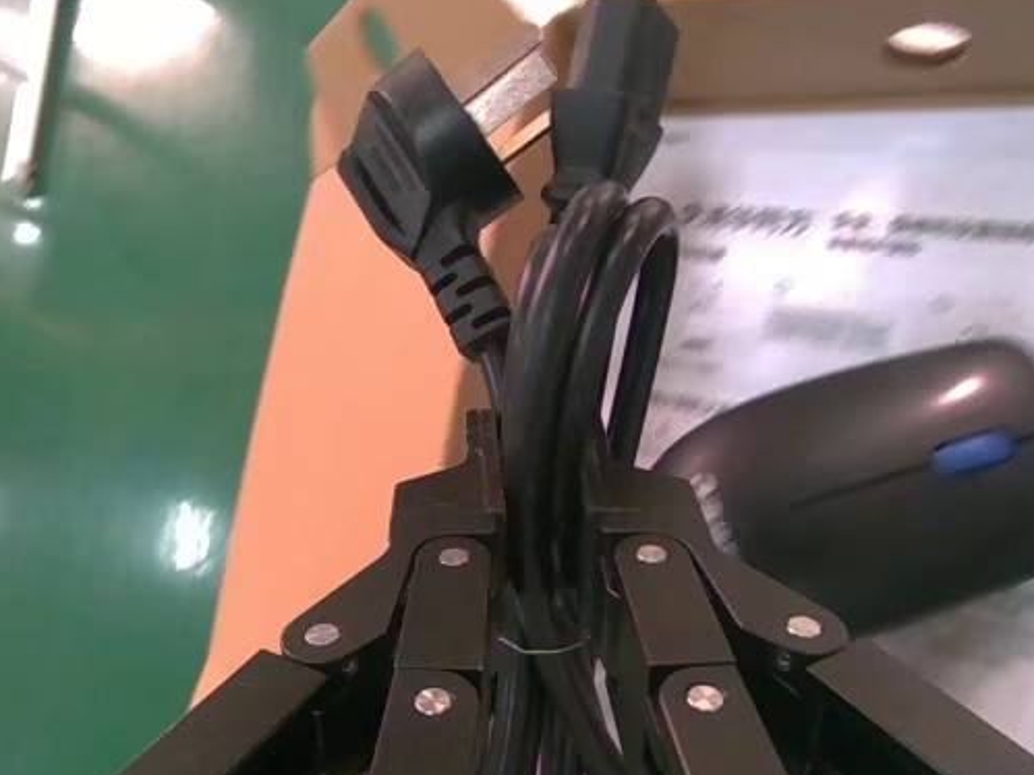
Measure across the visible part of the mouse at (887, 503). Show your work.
Physical size ≈ 5.9 cm
Edges: (839, 371), (928, 613)
Apparent size = √((928 − 839)² + (613 − 371)²) = 258 px
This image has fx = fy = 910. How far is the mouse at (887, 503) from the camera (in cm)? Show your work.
Distance from the camera = focal length × physical size ÷ apparent size = 910 × 5.9 ÷ 258 = 20.8 cm
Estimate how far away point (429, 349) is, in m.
0.301
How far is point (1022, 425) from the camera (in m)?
0.191
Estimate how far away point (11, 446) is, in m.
1.594
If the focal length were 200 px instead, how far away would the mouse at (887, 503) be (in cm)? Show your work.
Distance from the camera = focal length × physical size ÷ apparent size = 200 × 5.9 ÷ 258 = 4.6 cm
